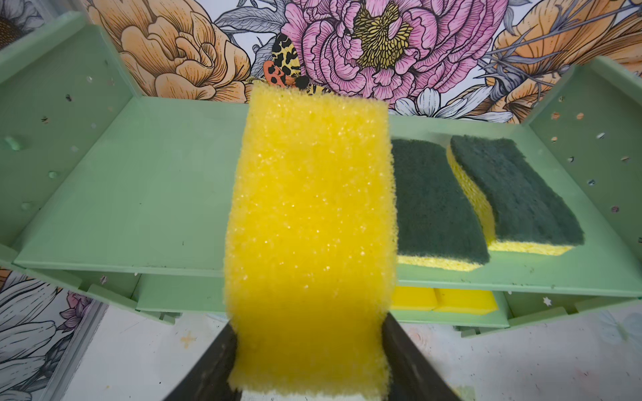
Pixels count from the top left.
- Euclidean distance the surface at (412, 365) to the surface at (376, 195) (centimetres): 5.5
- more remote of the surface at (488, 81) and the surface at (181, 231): surface at (488, 81)
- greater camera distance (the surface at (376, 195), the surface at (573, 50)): surface at (573, 50)
